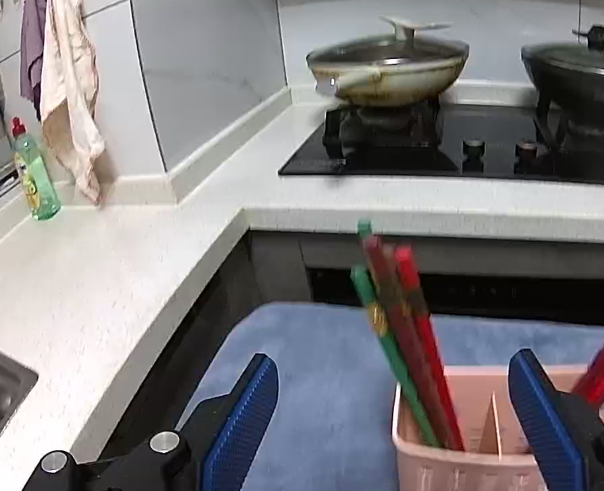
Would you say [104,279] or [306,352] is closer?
[306,352]

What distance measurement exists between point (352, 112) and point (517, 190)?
16.47 inches

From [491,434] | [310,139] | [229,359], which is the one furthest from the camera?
[310,139]

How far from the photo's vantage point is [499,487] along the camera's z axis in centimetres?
19.7

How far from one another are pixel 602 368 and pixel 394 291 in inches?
5.59

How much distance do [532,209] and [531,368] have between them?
502 millimetres

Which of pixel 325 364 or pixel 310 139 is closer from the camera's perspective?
pixel 325 364

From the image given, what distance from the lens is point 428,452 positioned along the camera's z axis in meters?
0.195

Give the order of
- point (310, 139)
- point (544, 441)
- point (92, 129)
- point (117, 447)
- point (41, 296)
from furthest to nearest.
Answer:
point (310, 139) > point (92, 129) > point (41, 296) > point (117, 447) > point (544, 441)

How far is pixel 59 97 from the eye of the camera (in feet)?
1.949

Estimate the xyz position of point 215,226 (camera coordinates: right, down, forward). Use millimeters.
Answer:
(-129, -27, 614)

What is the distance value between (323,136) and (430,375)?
64.0cm

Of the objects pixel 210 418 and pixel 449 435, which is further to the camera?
pixel 449 435

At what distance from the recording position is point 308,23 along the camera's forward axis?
1.006 metres

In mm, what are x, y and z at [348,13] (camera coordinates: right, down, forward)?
(96, -598, 960)

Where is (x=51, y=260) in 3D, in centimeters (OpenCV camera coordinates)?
(-43.7, 2.5, 62.6)

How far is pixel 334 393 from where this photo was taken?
1.327 ft

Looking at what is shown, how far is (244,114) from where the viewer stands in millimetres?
914

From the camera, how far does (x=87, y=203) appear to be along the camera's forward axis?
2.566 feet

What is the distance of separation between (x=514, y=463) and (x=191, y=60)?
765 mm

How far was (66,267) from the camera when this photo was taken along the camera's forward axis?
599mm

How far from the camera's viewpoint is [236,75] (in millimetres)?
860

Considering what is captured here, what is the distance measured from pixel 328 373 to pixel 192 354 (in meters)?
0.203
